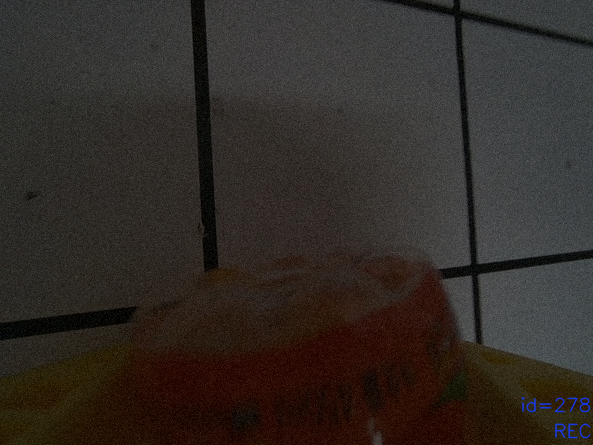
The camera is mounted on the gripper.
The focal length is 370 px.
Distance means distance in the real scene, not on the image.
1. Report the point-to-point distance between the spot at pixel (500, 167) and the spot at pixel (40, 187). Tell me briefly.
Roughly 15.7 centimetres.
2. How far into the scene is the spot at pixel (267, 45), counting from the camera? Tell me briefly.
Close to 11.1 centimetres.
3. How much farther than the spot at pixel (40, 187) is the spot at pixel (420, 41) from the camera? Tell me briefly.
About 4.6 centimetres.
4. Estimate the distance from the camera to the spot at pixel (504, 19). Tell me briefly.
15.1 centimetres.
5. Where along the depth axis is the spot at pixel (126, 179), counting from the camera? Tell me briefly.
The spot at pixel (126, 179) sits about 9.5 centimetres away.
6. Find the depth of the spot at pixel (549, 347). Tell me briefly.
15.5 centimetres or so.
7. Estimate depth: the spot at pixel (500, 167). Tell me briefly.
About 14.7 centimetres.
